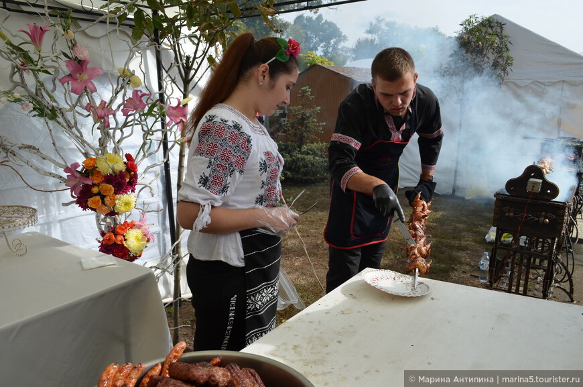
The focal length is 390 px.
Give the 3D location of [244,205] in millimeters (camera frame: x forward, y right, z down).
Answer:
(1568, -186, 48)

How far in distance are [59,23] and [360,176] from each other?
2.06 m

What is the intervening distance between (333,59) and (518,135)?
113ft

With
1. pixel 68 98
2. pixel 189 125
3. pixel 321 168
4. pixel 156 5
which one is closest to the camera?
pixel 189 125

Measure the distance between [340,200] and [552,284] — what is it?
103 inches

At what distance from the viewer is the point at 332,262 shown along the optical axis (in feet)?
8.52

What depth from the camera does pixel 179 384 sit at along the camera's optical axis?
2.32ft

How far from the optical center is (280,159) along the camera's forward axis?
173 centimetres

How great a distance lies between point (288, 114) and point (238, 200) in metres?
10.6

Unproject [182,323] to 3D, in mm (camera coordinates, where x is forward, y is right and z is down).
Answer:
(3494, -971, 1160)

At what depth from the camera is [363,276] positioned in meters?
1.82

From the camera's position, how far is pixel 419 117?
8.43 feet

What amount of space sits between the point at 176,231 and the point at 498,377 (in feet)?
8.22

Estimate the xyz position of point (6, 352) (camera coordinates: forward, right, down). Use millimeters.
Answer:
(1323, -963, 537)

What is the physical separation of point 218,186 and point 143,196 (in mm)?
2283

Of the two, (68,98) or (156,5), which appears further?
(68,98)

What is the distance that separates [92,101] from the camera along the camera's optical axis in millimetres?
2299

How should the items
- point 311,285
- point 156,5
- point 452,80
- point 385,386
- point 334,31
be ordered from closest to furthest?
point 385,386 → point 156,5 → point 311,285 → point 452,80 → point 334,31

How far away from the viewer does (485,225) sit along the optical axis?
6.98 meters

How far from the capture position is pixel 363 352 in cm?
125

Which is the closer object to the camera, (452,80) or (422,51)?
(452,80)

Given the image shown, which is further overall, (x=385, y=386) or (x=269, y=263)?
(x=269, y=263)

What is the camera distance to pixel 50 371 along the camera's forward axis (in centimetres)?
147
